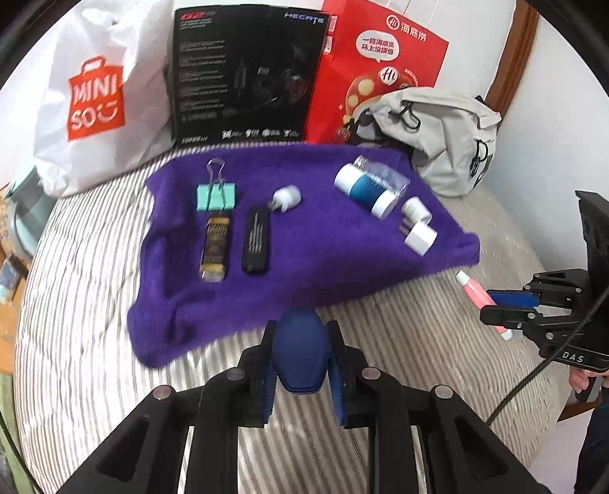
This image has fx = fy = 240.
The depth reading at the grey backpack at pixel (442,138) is 12.3 in.
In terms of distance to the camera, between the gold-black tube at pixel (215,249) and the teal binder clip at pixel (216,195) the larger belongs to the teal binder clip.
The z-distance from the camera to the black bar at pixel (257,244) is 8.6 in.
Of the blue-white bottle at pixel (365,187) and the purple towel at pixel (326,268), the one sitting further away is the blue-white bottle.
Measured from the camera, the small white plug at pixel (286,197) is 10.0 in away.
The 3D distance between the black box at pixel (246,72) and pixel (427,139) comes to 11.0 in.
